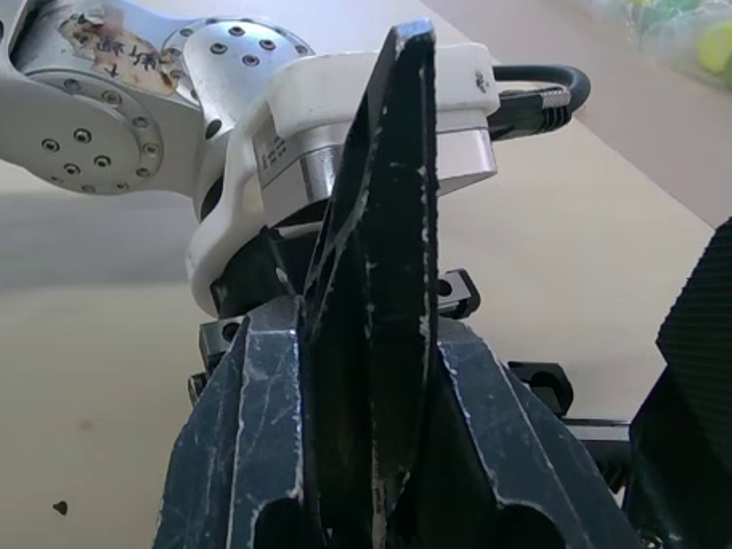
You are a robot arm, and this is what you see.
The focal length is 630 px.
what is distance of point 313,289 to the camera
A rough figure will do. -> About 9cm.
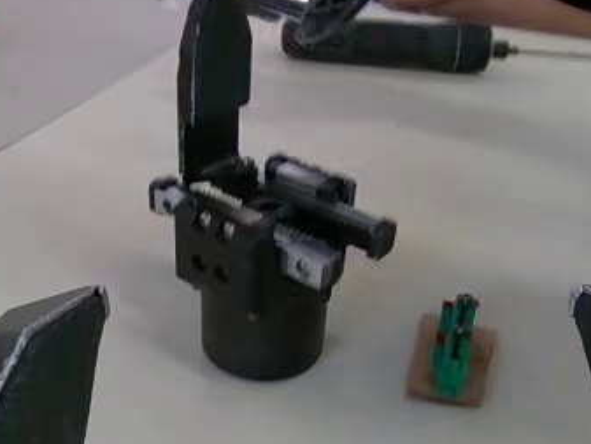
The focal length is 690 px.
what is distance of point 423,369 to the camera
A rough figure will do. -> About 26cm.
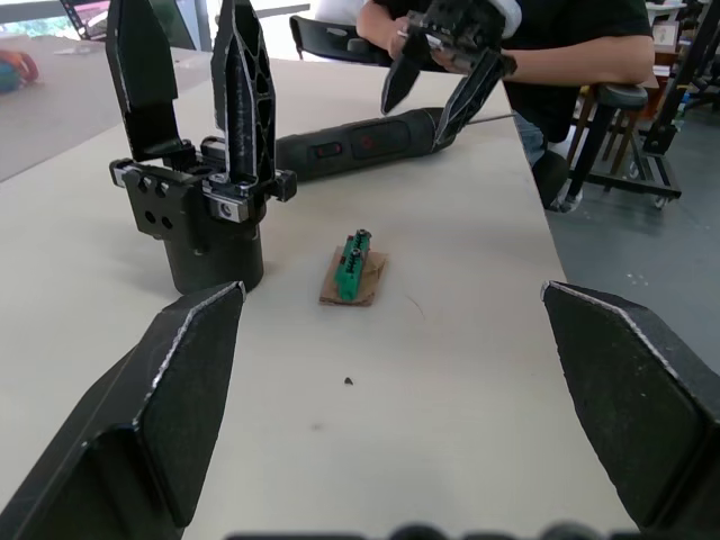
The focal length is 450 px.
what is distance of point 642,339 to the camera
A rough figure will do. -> About 7cm.
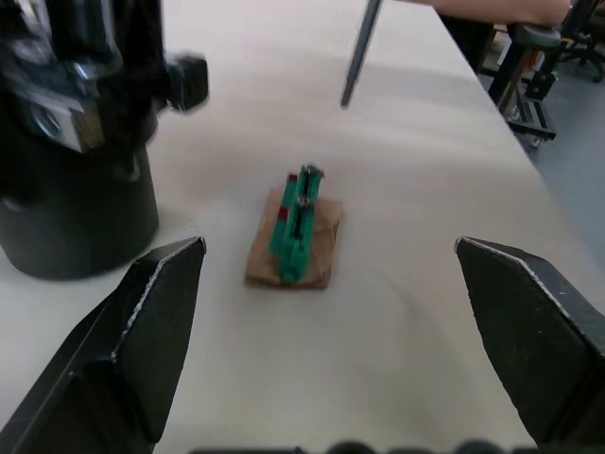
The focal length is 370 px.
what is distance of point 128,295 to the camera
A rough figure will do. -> About 7cm.
